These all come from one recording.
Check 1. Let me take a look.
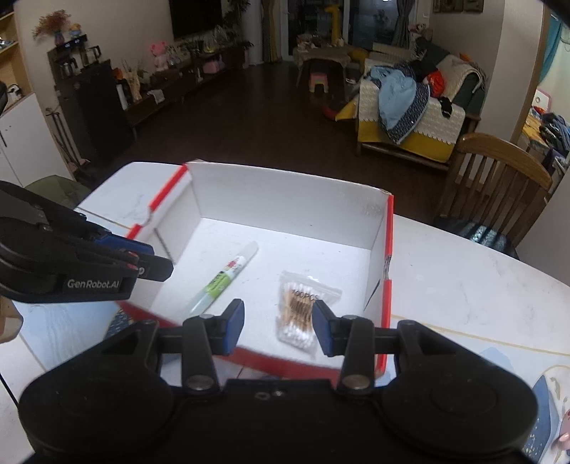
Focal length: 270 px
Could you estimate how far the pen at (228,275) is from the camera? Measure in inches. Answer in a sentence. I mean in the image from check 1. The camera sees the pen at (228,275) at a depth of 13.4 in.
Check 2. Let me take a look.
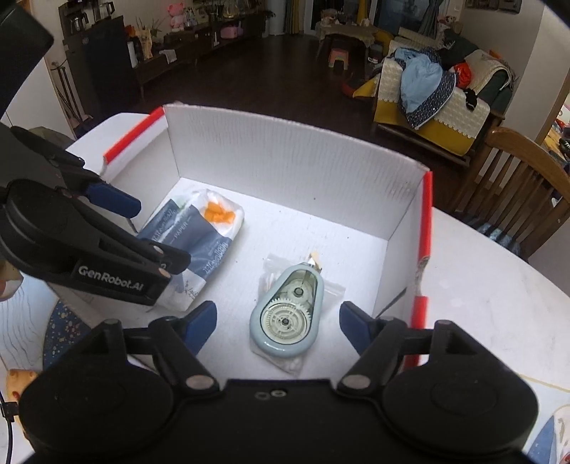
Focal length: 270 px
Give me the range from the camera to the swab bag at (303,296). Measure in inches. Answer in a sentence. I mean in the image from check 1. The camera is separated from the swab bag at (303,296) by 12.2 in.
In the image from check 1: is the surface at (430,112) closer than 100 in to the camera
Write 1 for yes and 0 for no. 1
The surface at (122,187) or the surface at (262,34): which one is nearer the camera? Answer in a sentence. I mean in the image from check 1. Comparing how far the surface at (122,187) and the surface at (262,34) are from the camera, the nearer is the surface at (122,187).
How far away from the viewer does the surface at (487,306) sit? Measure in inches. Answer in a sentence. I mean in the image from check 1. From the lens, the surface at (487,306) is about 12.0 in away.
